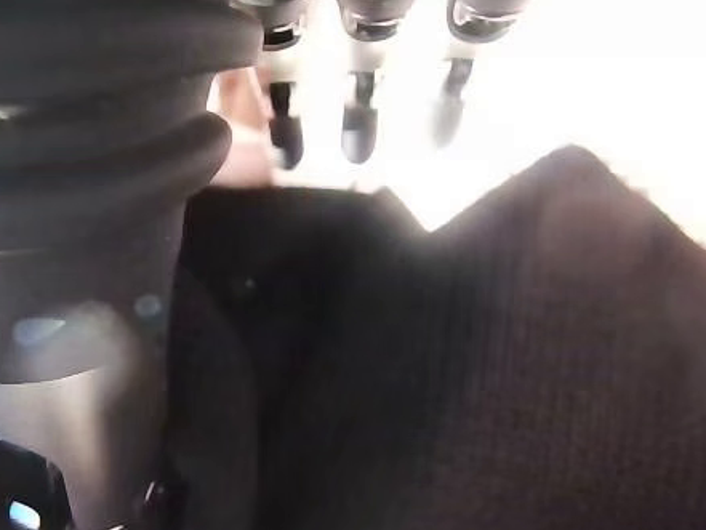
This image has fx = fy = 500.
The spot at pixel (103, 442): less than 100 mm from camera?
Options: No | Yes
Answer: Yes
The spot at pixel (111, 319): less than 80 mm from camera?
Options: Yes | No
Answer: Yes
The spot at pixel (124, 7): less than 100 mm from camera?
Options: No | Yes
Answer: Yes
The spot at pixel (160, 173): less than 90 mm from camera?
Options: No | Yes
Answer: Yes
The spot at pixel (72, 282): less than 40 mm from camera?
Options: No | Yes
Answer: No
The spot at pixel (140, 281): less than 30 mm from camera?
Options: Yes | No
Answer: No
